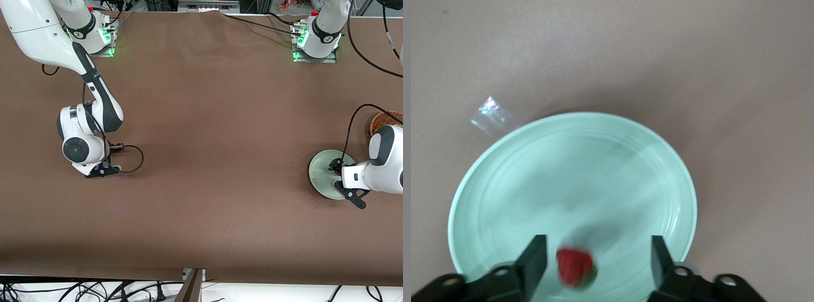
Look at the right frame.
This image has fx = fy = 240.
Robot, is the small red strawberry near [575, 266] under 2 centimetres from your finger tips? Yes or no? No
aim check on the plate near [567, 188], tolerance 2 centimetres
Yes or no? No
Forward distance along the tool axis, fingertips to the plate near [567, 188]? A rough figure will do. 4 centimetres
